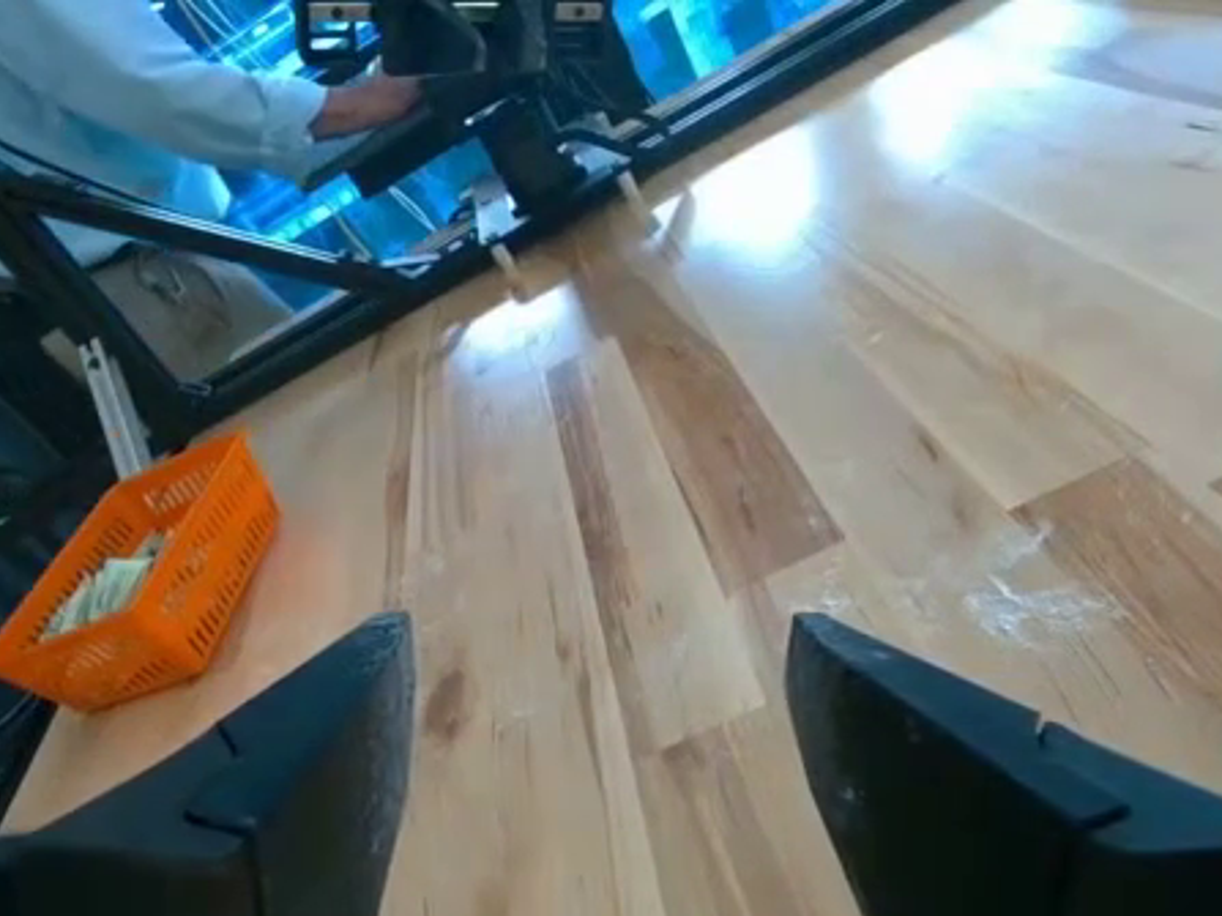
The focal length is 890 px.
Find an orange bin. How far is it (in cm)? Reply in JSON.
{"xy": [200, 501], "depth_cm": 46.6}
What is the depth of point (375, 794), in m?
0.088
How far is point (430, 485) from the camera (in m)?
0.463
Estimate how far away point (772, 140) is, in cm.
60.6
